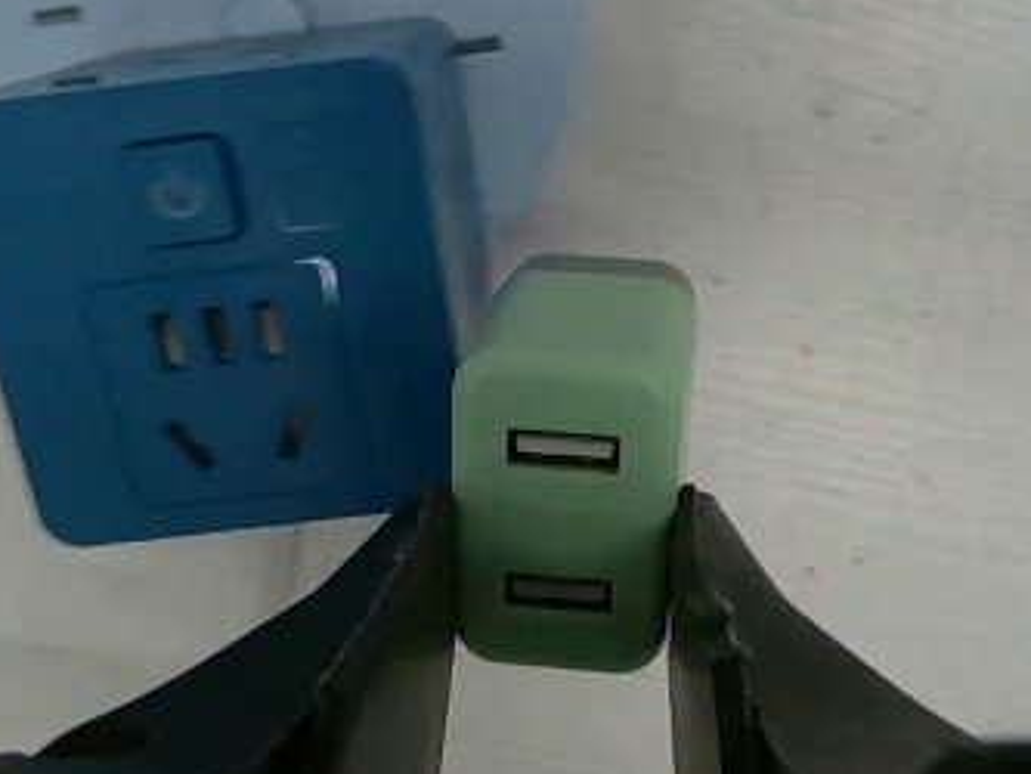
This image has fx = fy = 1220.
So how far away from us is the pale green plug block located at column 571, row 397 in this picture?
5.2 inches

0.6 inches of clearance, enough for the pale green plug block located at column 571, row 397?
no

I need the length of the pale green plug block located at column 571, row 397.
2.0 inches

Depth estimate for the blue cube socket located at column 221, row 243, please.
5.8 inches

